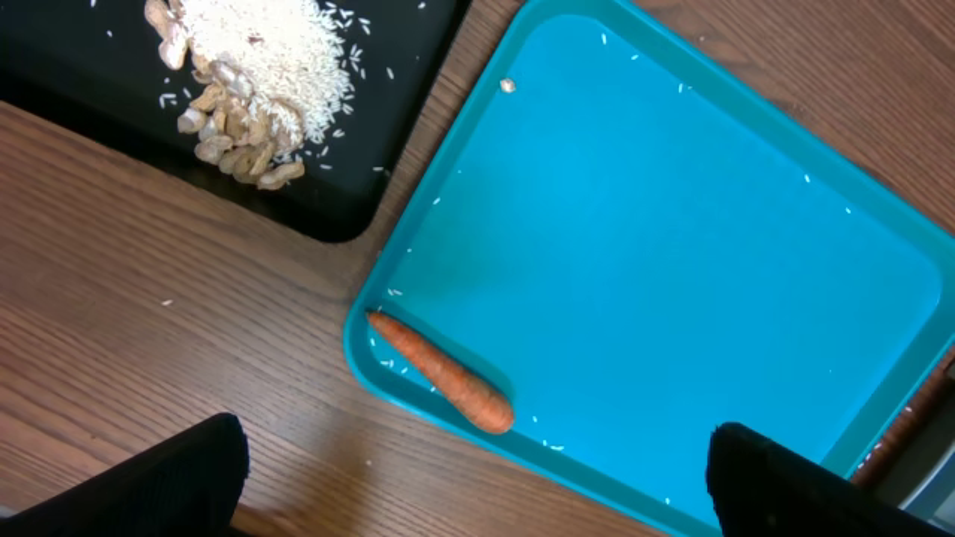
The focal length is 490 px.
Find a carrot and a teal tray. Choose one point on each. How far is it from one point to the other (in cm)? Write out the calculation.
Carrot: at (479, 402), depth ≈ 33.0 cm
Teal tray: at (654, 261), depth ≈ 34.7 cm
Difference in the image plane ≈ 15.8 cm
Depth difference = 34.7 - 33.0 = 1.7 cm
Straight-line distance = sqrt(difference in the image plane^2 + depth difference^2) = sqrt(15.8^2 + 1.7^2) = 15.9 cm
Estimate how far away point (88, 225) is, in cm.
30.7
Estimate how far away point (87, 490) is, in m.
0.063
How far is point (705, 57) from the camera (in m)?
0.308
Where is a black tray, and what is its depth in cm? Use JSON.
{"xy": [81, 76], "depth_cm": 28.8}
